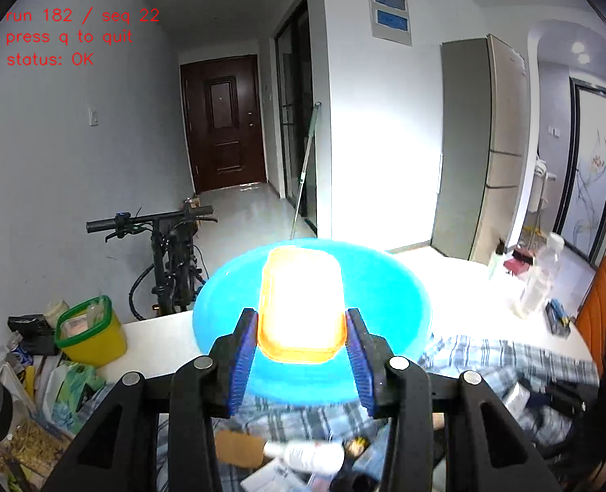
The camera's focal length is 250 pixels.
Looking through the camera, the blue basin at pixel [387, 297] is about 0.41 metres away.
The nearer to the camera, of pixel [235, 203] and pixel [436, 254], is pixel [436, 254].
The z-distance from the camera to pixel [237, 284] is 0.43 metres.
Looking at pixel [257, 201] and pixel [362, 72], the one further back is pixel [257, 201].
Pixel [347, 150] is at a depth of 1.48 metres.
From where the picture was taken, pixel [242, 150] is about 3.77 metres away.
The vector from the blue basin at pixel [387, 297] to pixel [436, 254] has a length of 1.78 metres.
